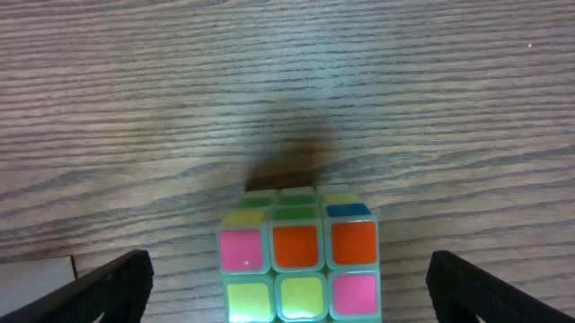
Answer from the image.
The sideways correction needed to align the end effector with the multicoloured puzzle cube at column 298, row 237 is 0.005 metres to the right.
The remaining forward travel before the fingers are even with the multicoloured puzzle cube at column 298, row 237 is 0.007 metres.
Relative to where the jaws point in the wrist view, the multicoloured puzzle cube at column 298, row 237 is 0.006 metres up.
